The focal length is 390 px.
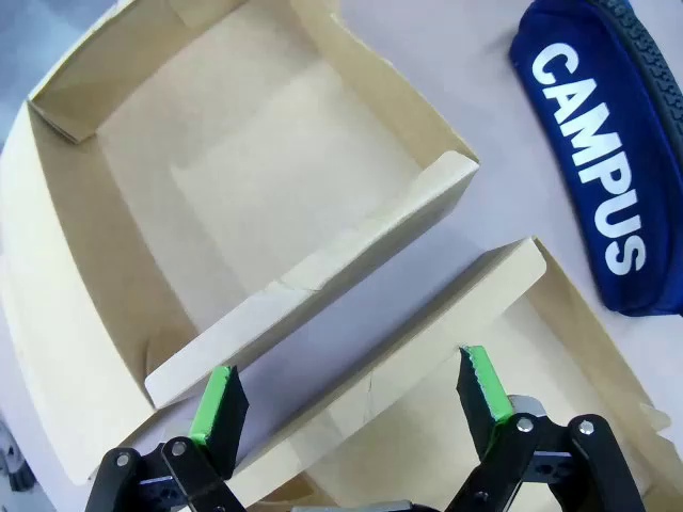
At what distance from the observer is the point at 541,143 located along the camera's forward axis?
230 mm

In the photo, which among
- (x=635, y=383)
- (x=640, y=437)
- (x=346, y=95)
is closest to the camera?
(x=635, y=383)

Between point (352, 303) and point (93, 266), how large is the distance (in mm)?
159

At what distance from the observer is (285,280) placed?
6.13 inches

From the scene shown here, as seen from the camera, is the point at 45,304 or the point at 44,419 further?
the point at 44,419

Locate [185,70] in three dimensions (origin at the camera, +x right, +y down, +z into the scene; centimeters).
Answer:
(-12.6, -15.5, 27.0)

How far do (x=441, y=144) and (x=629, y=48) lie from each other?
12.5 cm

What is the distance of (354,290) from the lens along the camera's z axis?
23.7 cm

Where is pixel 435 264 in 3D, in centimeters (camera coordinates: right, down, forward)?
(5.8, 0.1, 23.3)

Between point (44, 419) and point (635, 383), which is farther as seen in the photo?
point (44, 419)

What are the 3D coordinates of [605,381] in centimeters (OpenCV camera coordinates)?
(15.2, 6.9, 17.8)

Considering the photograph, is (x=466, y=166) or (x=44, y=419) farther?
(x=44, y=419)

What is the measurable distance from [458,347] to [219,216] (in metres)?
0.18

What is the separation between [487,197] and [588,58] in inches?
4.55

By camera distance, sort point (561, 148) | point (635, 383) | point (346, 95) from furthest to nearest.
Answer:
1. point (346, 95)
2. point (561, 148)
3. point (635, 383)

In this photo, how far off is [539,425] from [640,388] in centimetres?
10.2

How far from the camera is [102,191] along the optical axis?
0.25 metres

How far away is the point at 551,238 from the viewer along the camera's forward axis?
0.736 ft

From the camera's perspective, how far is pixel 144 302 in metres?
0.22

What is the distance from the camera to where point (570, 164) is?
21.4 cm

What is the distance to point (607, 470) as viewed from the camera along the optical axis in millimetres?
65

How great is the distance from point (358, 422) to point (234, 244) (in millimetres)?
154

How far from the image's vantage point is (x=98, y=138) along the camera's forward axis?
0.909 ft
